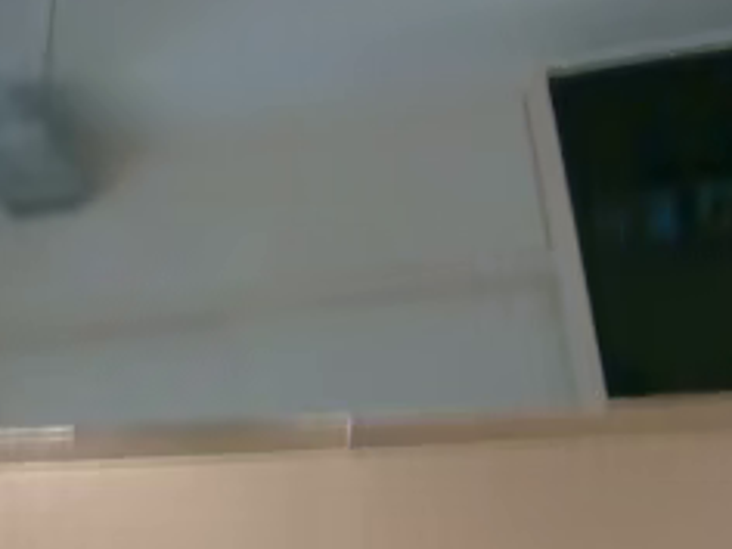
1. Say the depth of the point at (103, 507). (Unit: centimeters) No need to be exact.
97 cm
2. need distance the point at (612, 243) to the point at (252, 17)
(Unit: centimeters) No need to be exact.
112 cm
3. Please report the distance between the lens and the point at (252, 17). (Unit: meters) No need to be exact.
2.70 m
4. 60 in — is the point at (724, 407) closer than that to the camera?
yes
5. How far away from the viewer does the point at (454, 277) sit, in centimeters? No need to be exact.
265 cm
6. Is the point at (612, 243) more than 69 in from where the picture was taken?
yes
